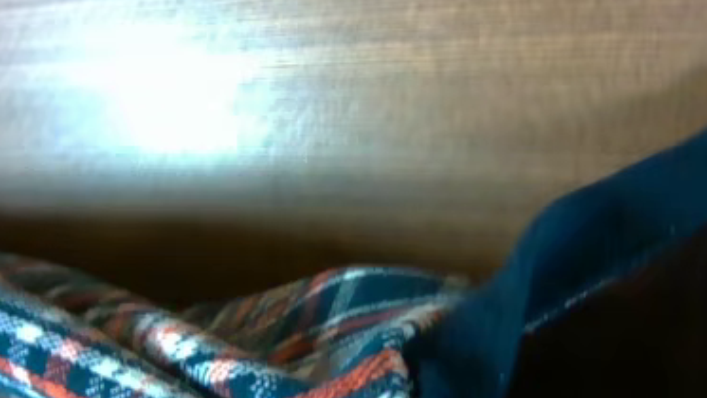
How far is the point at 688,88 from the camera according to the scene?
21.1 centimetres

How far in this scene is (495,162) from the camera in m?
0.24

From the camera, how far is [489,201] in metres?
0.24

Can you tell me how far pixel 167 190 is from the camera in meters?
0.29

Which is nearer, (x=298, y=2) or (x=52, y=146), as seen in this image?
(x=298, y=2)

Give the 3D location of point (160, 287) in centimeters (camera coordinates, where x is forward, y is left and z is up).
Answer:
(30.1, 9.1, -4.3)

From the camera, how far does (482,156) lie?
0.787 feet

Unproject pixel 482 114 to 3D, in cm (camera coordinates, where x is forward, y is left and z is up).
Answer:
(23.8, -5.1, 3.3)

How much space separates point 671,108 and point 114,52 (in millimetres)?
239

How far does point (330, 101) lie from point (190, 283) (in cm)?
11.0

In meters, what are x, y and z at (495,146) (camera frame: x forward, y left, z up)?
(0.238, -0.056, 0.020)

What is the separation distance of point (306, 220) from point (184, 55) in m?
0.09

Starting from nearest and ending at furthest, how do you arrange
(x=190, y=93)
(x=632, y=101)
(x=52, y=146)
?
(x=632, y=101) → (x=190, y=93) → (x=52, y=146)

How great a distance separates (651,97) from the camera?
0.708 ft

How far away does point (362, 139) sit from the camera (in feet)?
0.84

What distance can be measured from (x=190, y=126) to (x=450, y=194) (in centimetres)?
12.2

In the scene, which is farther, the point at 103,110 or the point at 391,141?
the point at 103,110

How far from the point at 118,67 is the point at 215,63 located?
0.05m

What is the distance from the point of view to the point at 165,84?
0.943 ft

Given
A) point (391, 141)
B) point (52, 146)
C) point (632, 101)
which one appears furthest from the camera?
point (52, 146)

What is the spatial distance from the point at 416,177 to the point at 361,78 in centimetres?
4.6

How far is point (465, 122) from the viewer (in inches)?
9.49

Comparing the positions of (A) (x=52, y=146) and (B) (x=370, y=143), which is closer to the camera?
(B) (x=370, y=143)
